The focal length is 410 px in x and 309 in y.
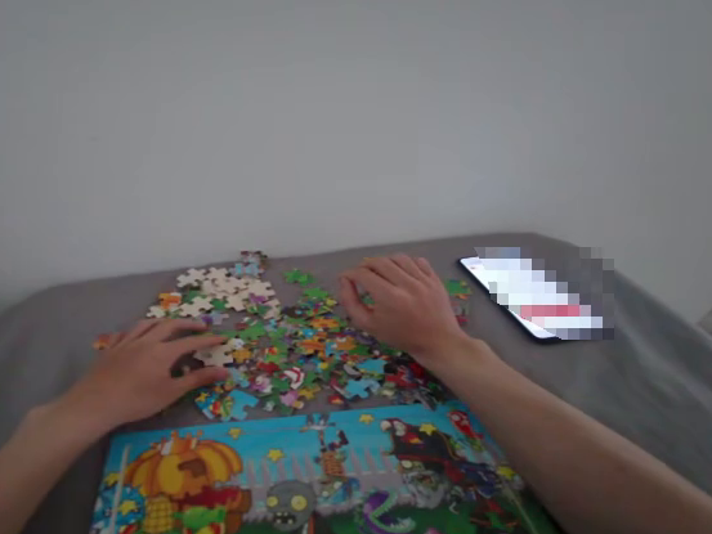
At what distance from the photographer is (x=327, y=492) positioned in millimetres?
288

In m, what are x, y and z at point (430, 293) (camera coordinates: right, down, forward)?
(0.061, 0.030, 0.373)

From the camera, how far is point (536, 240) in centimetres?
55.2

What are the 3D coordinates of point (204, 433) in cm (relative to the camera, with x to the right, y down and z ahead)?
(-12.1, 18.0, 31.4)

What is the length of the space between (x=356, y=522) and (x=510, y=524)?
0.097 metres

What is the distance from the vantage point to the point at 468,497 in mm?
302

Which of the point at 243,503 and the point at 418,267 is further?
the point at 418,267

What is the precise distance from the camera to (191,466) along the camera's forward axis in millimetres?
289

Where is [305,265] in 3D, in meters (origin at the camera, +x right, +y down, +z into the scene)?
(-0.063, -0.003, 0.510)

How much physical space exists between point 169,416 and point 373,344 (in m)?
0.203

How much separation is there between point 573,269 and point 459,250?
0.121 metres

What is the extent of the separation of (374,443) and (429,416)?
0.055 metres

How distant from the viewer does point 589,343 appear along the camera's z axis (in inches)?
17.31

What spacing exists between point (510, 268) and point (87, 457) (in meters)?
0.484

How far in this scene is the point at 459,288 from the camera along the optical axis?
493mm

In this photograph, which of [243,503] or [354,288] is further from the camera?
[354,288]

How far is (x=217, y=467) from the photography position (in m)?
0.291

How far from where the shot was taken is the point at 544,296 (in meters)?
0.524

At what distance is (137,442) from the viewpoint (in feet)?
0.973

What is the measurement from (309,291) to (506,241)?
258mm
